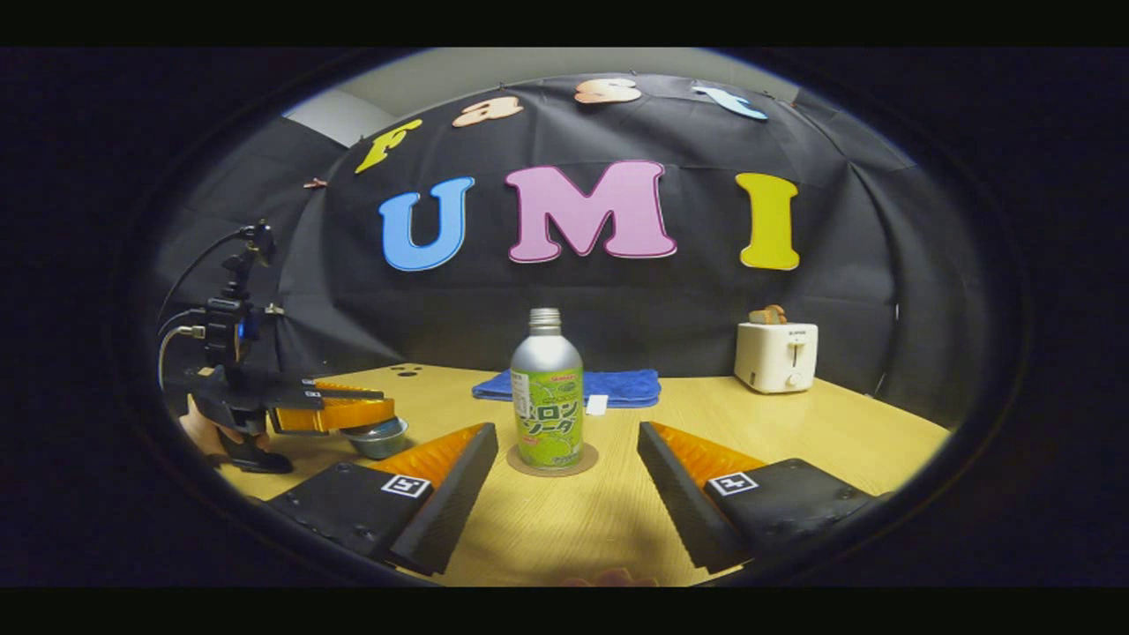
proximity winner the round coaster vs the white toaster	the round coaster
proximity winner the teacup vs the folded blue towel	the teacup
the green label_width	6.2 cm
distance between the teacup at x=379, y=438 and the green label at x=547, y=406	18.2 cm
lens-to-green label distance	23.2 cm
